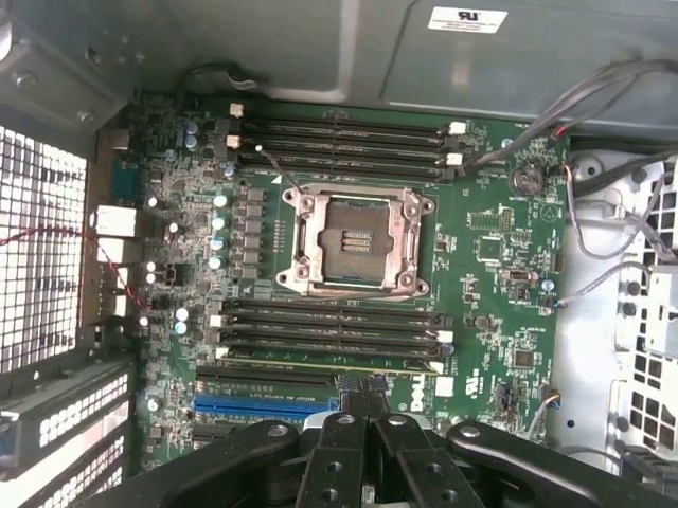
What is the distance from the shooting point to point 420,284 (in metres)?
0.29

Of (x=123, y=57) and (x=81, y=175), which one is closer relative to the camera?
(x=123, y=57)

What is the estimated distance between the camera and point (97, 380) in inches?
9.36

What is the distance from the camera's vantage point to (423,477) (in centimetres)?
7.9

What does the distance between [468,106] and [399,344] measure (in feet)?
0.54

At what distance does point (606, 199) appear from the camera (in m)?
0.31

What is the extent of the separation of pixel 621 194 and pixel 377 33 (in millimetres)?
233

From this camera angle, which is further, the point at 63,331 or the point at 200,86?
the point at 200,86

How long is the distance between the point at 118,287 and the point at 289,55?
0.18m

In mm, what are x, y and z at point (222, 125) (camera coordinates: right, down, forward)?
(-78, -91, 283)

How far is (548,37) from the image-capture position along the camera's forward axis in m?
0.19

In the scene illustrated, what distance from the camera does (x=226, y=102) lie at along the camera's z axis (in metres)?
0.28

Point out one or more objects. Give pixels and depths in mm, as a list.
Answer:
- empty socket (355, 238): 284 mm

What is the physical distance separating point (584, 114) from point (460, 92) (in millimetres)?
86

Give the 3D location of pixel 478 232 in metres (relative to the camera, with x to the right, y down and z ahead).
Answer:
(0.097, -0.019, 0.289)

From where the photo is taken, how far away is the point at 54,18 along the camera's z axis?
169mm

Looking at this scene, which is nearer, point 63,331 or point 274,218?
point 63,331

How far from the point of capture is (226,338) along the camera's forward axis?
0.901 feet
